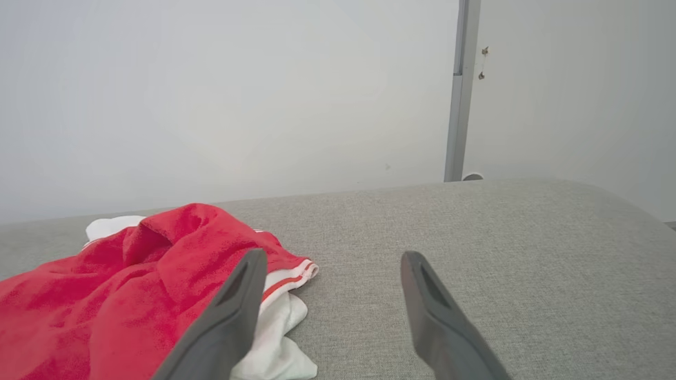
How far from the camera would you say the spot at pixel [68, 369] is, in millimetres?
About 182 millimetres
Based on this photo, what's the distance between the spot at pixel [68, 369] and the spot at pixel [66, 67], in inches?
About 18.6 inches
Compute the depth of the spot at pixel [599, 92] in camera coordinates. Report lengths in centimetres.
About 60.1 centimetres
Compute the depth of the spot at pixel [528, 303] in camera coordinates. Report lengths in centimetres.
About 23.4 centimetres
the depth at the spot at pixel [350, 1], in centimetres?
About 47.4 centimetres
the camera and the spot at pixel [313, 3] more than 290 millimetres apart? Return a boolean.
True
